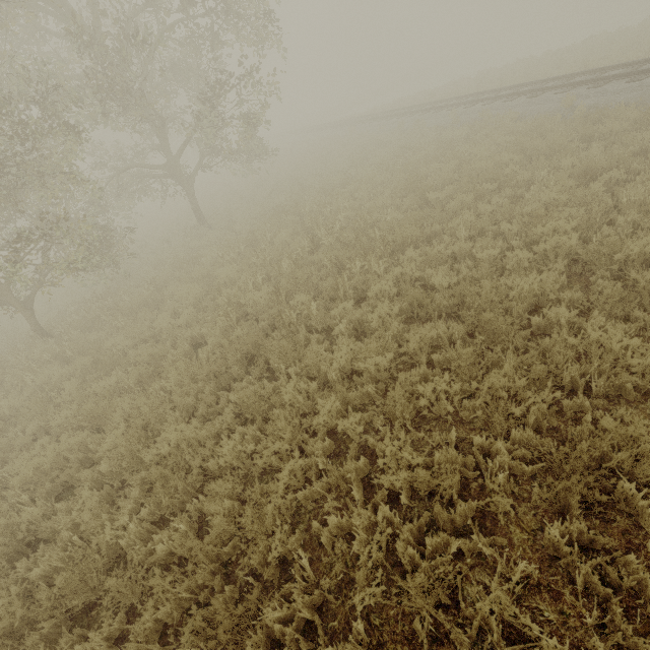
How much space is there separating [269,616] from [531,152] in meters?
12.5

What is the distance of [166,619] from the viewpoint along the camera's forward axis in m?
3.38

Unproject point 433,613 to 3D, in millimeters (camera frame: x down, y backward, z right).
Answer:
(2408, -2709, 902)

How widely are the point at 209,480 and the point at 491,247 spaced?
638cm

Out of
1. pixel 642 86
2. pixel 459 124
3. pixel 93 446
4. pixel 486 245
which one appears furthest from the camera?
pixel 459 124

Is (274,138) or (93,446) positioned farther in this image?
(274,138)

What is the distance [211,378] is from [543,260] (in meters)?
6.54

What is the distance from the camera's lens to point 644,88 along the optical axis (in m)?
10.0

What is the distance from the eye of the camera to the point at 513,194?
821 centimetres

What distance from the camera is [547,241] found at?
217 inches

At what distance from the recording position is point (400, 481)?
3.50 m

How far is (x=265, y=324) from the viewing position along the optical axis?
7.23 metres

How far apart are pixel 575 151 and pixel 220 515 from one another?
36.9 ft

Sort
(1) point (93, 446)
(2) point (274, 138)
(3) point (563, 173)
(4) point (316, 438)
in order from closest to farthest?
(4) point (316, 438), (1) point (93, 446), (3) point (563, 173), (2) point (274, 138)

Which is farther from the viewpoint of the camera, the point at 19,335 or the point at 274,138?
the point at 274,138

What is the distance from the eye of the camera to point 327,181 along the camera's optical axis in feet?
49.4

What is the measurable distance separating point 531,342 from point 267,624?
14.3 feet

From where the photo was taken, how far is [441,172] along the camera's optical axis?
445 inches

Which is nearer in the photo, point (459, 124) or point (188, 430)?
point (188, 430)

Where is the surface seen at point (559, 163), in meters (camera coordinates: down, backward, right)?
(-4.12, -8.26, 5.95)

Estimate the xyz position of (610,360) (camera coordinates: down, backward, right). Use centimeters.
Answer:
(40, -372, 327)

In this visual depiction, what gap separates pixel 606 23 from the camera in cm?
3322
